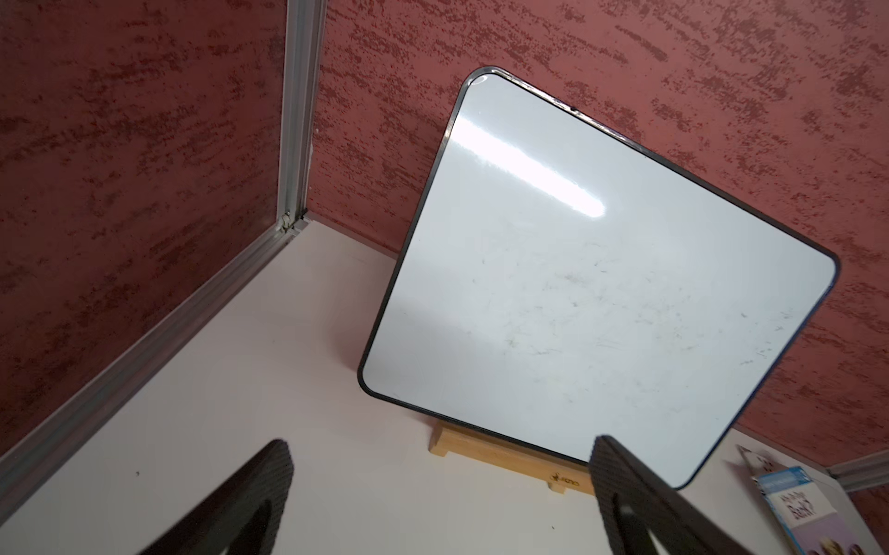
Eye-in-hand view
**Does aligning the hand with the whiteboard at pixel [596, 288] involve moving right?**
Yes

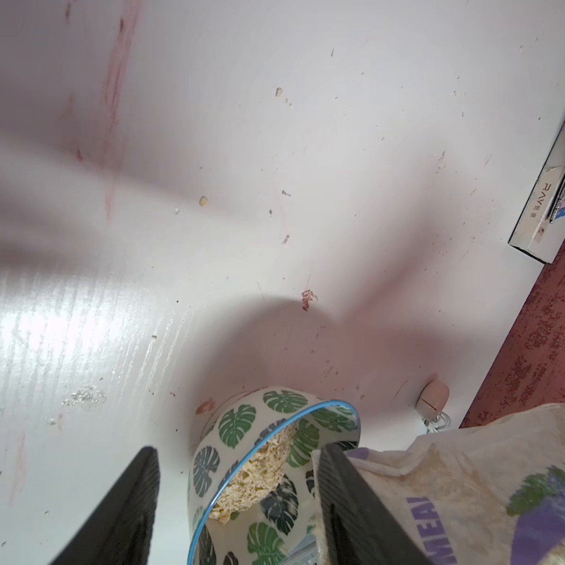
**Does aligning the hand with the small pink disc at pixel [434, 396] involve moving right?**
Yes

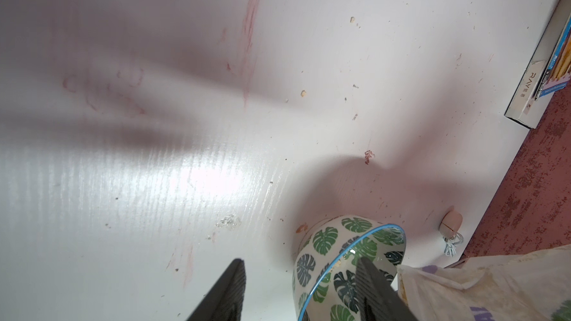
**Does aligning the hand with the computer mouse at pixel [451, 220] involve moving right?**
Yes

